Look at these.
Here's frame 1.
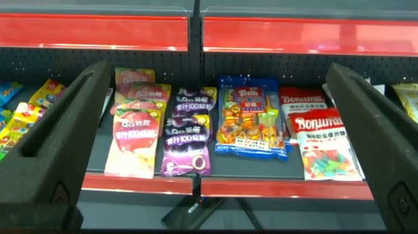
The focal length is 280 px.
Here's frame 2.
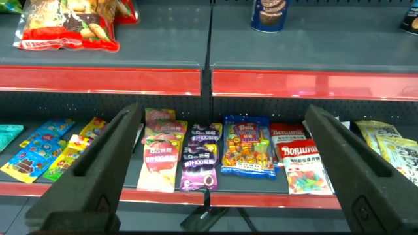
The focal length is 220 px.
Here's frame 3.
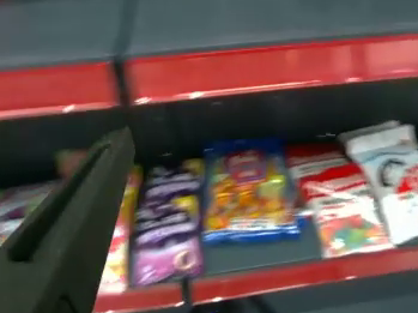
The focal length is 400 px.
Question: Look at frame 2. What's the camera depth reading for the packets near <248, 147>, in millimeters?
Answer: 672 millimeters

